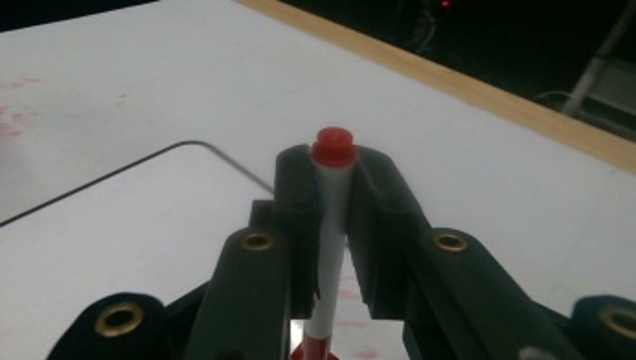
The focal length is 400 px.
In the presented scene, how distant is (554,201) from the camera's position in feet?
0.93

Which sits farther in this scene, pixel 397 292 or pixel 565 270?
pixel 565 270

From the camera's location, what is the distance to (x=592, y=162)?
1.066 ft

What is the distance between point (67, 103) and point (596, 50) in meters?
1.61

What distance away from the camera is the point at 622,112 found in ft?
4.60

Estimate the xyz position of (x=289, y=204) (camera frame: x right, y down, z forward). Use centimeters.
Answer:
(-0.6, 0.5, 7.8)

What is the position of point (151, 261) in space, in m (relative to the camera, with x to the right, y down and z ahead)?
(-0.086, 0.042, 0.203)

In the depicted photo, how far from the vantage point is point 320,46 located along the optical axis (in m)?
0.44

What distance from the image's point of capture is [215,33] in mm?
436

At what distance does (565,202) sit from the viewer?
11.13 inches

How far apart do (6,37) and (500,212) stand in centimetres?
47.4

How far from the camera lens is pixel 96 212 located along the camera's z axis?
0.22m

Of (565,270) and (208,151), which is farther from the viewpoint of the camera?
(208,151)

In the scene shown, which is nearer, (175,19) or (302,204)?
(302,204)

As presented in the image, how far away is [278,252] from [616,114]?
171.4 cm

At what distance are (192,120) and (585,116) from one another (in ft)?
5.19

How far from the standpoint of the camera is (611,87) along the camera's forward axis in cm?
138.6

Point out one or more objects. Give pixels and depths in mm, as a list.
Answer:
- red marker [329,252]: 106 mm
